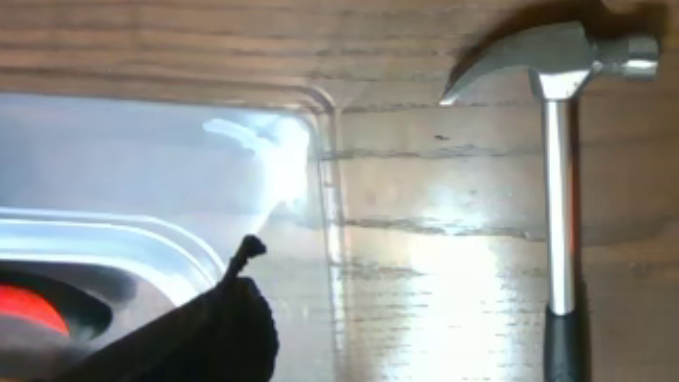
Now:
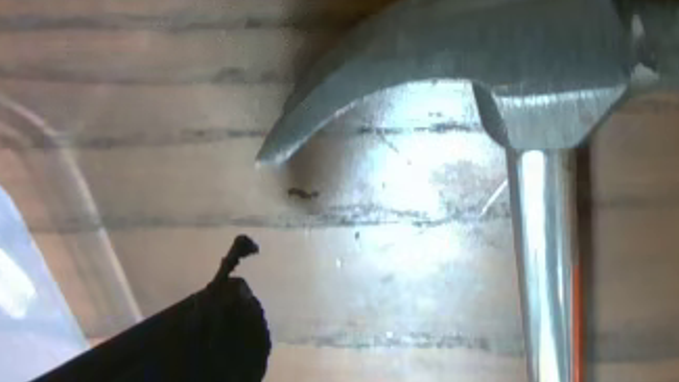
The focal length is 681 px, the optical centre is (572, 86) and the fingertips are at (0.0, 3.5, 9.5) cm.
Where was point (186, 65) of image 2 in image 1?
[402, 72]
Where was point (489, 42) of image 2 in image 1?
[535, 52]
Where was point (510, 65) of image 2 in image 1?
[544, 60]
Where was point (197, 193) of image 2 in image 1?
[391, 138]
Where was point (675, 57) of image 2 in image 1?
[609, 58]
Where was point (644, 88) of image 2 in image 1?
[598, 71]
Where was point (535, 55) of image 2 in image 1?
[554, 56]
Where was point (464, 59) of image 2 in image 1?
[527, 58]
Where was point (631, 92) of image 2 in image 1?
[592, 72]
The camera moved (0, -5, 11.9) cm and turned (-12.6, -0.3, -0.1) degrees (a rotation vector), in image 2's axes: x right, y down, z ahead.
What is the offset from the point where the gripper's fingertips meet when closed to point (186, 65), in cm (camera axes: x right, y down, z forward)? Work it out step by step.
Match in image 1: (402, 72)
Lens distortion: small
Corrected for the turn = (402, 72) rotated by (12.6, 0.3, 0.1) degrees = (401, -81)
Shift in x = 401 - 186 = 215 px
Pixels from centre = 401 - 572 = -171 px
Depth = (focal length × move right - pixels from centre × move ahead) / shift = (681 × 0 - (-171) × 11.9) / 215 = (0 - (-2034.9)) / 215 = 2034.9 / 215 = 9.5 cm
Right of the camera = (x - centre x) × depth / focal length = (186 - 572) × 9.5 / 681 = -5.4 cm
Down from the camera = (y - centre y) × depth / focal length = (65 - 86) × 9.5 / 681 = -0.3 cm
From the fingertips = (right, down, depth) - fingertips = (-5.4, -0.3, 9.5) - (0.0, 3.5, 9.5) = (-5.4, -3.8, 0.0) cm
Would the fingertips close on that exact spot? no
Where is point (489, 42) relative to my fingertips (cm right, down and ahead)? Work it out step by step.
Match in image 1: (535, 52)
Lens distortion: small
Corrected for the turn = (535, 52) rotated by (12.6, 0.3, 0.1) degrees = (538, -102)
Shift in y = -102 - 42 = -144 px
Pixels from centre = -102 - 86 = -188 px
Depth = (focal length × move down - pixels from centre × move ahead) / shift = (681 × (-5) - (-188) × 11.9) / (-144) = (-3405 - (-2237.2)) / (-144) = -1167.8 / (-144) = 8.1 cm
Right of the camera = (x - centre x) × depth / focal length = (489 - 572) × 8.1 / 681 = -1.0 cm
Down from the camera = (y - centre y) × depth / focal length = (42 - 86) × 8.1 / 681 = -0.5 cm
From the fingertips = (right, down, depth) - fingertips = (-1.0, -0.5, 8.1) - (0.0, 3.5, 9.5) = (-1.0, -4.0, -1.4) cm
Would the fingertips close on that exact spot? no
